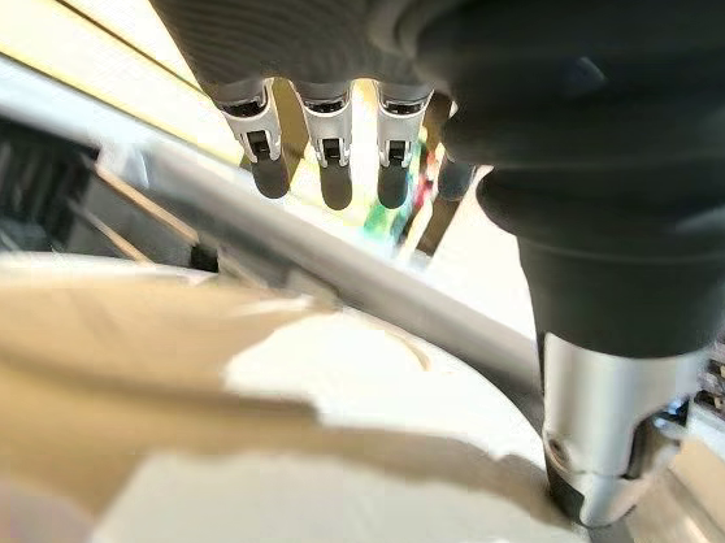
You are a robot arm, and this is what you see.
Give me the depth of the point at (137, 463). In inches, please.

3.1 in.

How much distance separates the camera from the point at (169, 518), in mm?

71 mm.

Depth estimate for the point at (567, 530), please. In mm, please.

100 mm.

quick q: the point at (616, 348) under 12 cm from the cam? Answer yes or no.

Yes.

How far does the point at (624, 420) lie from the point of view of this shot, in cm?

7.8 cm.

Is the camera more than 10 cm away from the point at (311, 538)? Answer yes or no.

No.

